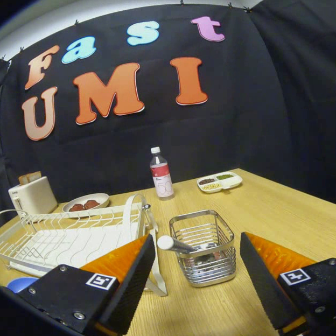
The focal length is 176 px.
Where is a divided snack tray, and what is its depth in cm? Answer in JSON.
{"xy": [220, 182], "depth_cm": 59.3}
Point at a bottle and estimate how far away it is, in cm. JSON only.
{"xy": [161, 174], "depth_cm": 54.4}
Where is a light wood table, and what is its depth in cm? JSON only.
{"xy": [274, 217], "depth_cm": 33.4}
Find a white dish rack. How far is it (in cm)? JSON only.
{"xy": [70, 236], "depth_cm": 34.4}
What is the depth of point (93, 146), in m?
0.72
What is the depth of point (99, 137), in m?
0.72
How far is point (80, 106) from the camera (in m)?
0.68
